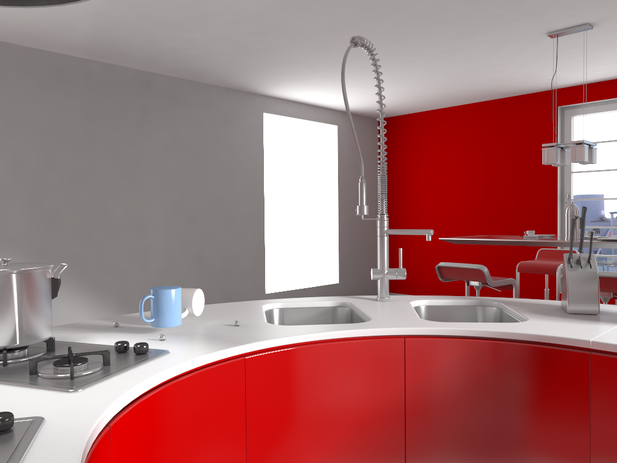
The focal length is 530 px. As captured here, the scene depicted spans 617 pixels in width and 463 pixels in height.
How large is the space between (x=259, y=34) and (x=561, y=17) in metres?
2.22

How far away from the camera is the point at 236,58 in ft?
15.6

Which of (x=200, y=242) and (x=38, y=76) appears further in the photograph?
(x=200, y=242)

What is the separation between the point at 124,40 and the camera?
4.23 meters

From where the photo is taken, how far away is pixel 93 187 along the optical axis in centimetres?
476

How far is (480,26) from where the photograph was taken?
4010 mm

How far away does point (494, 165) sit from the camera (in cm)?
655

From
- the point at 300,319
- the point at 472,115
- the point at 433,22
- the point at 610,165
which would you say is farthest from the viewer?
the point at 472,115

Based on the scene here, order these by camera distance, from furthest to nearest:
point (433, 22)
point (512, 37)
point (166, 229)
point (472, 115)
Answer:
1. point (472, 115)
2. point (166, 229)
3. point (512, 37)
4. point (433, 22)

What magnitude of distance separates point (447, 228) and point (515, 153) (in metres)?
1.28

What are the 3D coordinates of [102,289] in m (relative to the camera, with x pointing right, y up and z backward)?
(-1.86, -0.53, -4.83)

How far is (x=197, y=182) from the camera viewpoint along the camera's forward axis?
5548 millimetres

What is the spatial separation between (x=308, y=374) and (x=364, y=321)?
0.35 meters

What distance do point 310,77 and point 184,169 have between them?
158 centimetres

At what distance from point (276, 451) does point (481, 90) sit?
5.54 meters

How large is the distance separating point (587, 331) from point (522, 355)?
0.60ft

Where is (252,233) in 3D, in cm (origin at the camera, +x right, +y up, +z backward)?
(-64, -2, -608)

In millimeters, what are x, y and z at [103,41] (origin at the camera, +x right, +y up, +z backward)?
(-1637, 1512, -4265)

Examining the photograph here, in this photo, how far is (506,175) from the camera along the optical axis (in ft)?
21.1

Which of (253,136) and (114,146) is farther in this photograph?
(253,136)

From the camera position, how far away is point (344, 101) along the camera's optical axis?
177 centimetres

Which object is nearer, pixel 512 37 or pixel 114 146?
pixel 512 37

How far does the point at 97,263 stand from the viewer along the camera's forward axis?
15.7 ft
